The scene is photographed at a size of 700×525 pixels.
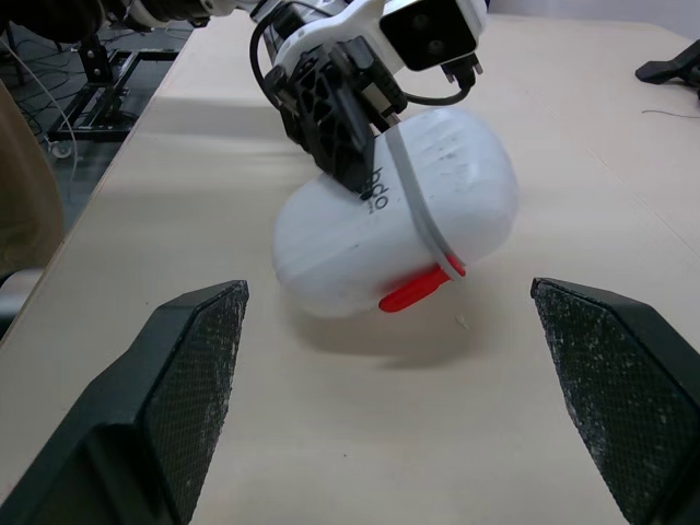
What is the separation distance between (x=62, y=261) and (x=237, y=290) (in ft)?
0.619

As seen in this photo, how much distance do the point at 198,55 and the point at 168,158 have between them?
22.5 centimetres

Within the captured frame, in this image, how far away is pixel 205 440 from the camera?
7.5cm

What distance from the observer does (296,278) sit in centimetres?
17.9

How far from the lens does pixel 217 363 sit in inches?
3.22

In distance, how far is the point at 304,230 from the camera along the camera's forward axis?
18.4 centimetres

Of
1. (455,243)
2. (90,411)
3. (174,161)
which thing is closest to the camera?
(90,411)

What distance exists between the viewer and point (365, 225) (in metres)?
0.170

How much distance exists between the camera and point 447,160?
163mm

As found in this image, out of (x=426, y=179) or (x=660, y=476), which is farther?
(x=426, y=179)

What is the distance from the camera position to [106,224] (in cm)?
25.3

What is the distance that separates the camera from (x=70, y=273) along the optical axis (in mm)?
225

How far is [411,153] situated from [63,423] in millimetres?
145

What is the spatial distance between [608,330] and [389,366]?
0.129 metres

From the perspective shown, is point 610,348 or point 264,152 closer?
point 610,348

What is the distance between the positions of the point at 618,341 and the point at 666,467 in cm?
1.9

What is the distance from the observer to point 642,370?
65 millimetres

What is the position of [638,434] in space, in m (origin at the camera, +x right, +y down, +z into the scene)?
(0.045, 0.028, 0.066)

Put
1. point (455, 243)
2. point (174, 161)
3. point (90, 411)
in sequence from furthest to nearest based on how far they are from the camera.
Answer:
point (174, 161), point (455, 243), point (90, 411)

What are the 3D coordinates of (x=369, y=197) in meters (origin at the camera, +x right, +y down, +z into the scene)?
(0.006, -0.026, 0.173)

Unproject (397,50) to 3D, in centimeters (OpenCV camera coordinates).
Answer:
(2.3, -11.0, 22.1)

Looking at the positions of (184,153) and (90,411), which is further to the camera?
(184,153)

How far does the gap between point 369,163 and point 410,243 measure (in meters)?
0.038
